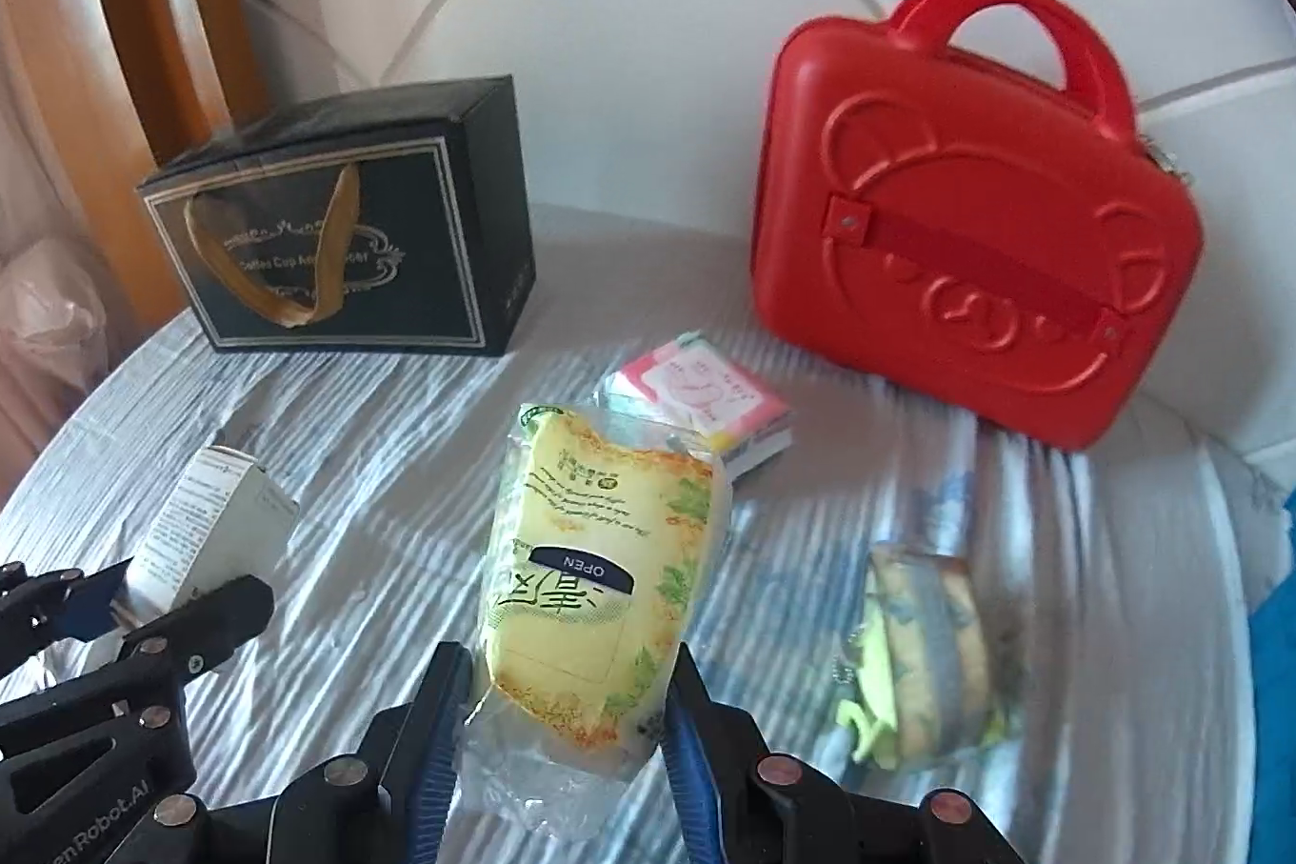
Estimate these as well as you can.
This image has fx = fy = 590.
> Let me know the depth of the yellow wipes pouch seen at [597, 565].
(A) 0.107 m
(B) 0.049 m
(A)
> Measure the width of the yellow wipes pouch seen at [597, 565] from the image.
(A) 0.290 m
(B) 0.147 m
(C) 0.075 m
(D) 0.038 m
(D)
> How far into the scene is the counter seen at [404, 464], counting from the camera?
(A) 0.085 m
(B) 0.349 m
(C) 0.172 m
(B)
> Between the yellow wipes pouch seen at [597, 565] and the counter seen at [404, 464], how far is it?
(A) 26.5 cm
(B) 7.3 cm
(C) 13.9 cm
(A)
